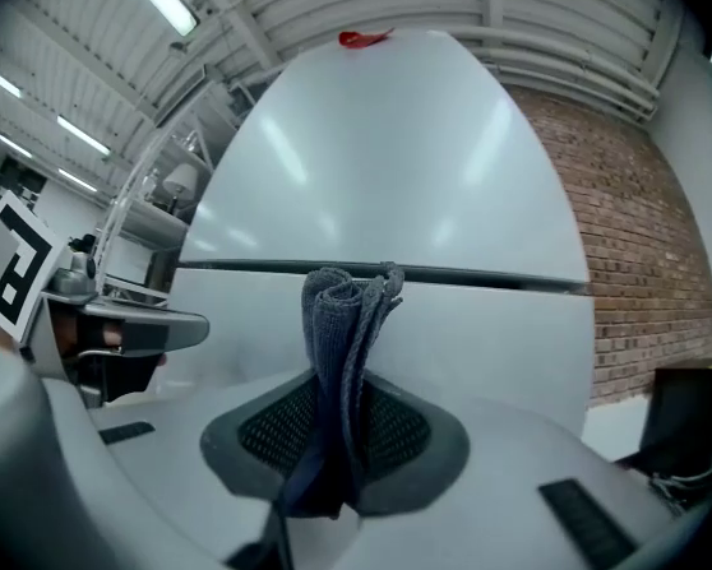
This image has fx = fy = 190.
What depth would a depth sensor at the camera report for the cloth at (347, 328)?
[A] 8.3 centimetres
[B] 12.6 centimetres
[A]
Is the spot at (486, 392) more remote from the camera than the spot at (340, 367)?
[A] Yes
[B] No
[A]
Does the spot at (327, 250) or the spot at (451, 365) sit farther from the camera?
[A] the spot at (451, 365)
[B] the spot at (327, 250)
[B]
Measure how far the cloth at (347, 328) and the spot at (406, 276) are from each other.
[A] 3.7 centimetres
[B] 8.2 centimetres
[B]
